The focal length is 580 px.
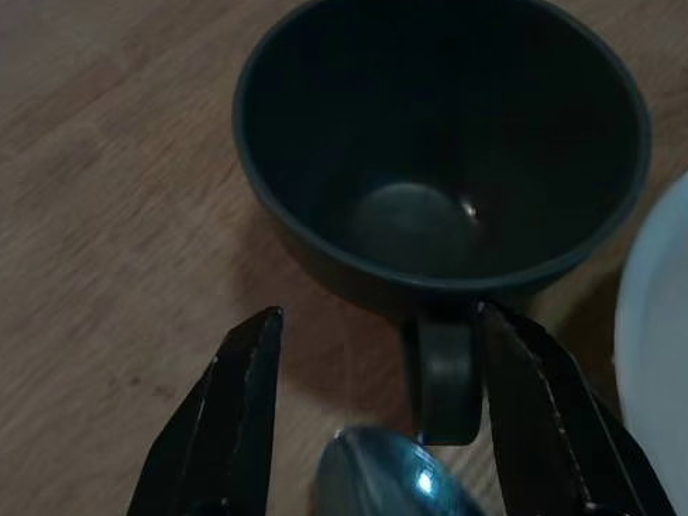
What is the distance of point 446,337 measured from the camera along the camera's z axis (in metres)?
0.14

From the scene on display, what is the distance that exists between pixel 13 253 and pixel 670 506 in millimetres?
208

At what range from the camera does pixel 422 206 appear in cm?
20.8

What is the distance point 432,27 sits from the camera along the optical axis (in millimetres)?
179

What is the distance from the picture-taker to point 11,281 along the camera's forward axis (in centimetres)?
19.7

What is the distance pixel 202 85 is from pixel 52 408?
0.453 ft

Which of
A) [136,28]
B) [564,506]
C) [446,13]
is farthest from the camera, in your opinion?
[136,28]

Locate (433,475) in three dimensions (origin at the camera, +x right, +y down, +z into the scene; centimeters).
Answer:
(2.2, 5.4, 14.3)

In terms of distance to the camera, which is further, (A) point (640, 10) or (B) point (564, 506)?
(A) point (640, 10)

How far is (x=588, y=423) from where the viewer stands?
74 mm

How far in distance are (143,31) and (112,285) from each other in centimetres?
12.4

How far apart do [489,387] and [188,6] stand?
23.3 centimetres

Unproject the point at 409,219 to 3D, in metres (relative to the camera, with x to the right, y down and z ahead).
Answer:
(0.023, -0.014, 0.205)

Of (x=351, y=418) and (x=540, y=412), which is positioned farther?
(x=351, y=418)

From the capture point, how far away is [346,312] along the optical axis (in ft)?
0.64

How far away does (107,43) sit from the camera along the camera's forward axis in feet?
0.82

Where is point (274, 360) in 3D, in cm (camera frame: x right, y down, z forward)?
(-1.2, 1.7, 9.8)

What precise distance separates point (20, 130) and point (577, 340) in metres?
0.23

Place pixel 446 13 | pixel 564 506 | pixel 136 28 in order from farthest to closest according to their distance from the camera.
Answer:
pixel 136 28 > pixel 446 13 > pixel 564 506

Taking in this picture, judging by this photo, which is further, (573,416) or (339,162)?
(339,162)

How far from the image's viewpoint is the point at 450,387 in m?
0.13

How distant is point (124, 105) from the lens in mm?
233

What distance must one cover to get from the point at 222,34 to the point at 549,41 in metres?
0.15
